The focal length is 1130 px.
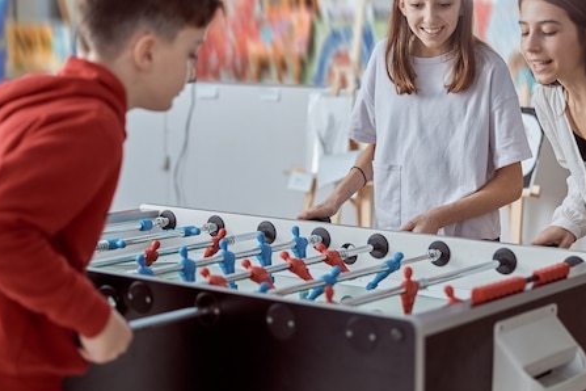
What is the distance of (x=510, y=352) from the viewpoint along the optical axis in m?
1.69

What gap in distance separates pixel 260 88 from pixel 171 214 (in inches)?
112

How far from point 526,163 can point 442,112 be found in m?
1.47

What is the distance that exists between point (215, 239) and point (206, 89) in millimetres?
3348

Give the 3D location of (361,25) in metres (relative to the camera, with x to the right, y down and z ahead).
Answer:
(0.30, -0.75, 5.00)

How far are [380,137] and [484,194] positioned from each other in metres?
0.31

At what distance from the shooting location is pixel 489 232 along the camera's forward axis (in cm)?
267

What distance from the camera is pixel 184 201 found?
19.3 ft

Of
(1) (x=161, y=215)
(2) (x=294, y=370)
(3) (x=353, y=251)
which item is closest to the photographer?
(2) (x=294, y=370)

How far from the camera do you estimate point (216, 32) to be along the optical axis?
5.60m

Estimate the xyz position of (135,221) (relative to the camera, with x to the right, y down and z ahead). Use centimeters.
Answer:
(-36, 6, 264)

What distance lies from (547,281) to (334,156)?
9.37 feet

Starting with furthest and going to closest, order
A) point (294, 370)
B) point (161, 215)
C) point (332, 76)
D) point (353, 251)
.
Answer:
1. point (332, 76)
2. point (161, 215)
3. point (353, 251)
4. point (294, 370)

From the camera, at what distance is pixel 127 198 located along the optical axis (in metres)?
6.17

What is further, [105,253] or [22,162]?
[105,253]

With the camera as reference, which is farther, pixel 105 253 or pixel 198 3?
pixel 105 253

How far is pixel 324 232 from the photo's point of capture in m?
2.42

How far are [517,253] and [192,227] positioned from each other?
77cm

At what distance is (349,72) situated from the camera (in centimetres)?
498

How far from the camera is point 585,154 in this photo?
245cm

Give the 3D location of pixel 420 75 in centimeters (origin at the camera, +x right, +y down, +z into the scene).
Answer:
(30, -28, 265)

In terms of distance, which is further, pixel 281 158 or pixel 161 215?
pixel 281 158

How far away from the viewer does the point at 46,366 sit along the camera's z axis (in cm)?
150
